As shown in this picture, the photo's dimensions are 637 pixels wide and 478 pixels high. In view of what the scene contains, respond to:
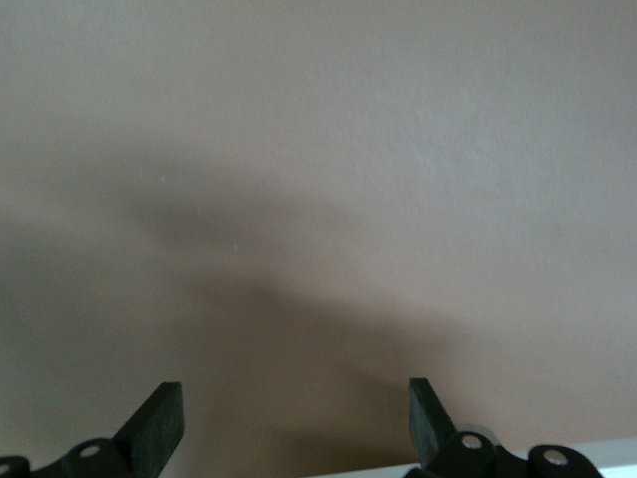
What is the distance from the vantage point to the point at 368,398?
0.905 feet

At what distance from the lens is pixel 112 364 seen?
10.89 inches

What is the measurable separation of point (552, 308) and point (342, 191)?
6.44 inches

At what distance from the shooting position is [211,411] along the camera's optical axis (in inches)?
11.08

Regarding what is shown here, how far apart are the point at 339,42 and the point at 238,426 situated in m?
0.271

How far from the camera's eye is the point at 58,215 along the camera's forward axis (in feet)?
0.843

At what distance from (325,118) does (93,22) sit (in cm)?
15.1

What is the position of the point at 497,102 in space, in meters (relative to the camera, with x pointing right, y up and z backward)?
(0.110, 0.084, -0.236)

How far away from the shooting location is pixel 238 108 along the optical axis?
241 millimetres

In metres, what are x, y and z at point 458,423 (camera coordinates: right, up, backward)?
(0.102, -0.134, -0.278)

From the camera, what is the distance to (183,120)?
0.243 m

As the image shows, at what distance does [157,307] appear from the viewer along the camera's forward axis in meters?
0.267

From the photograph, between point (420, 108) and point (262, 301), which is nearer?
point (420, 108)

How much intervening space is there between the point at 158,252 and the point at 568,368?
29.4cm

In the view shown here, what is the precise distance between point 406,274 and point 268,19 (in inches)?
7.09

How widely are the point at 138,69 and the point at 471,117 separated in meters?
0.207

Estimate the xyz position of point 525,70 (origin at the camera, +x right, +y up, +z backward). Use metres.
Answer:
(0.125, 0.102, -0.232)

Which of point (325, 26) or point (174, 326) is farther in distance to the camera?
point (174, 326)

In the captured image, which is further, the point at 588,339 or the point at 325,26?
the point at 588,339

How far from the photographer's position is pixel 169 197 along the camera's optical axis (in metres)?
0.253

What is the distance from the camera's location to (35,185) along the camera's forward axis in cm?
25.4
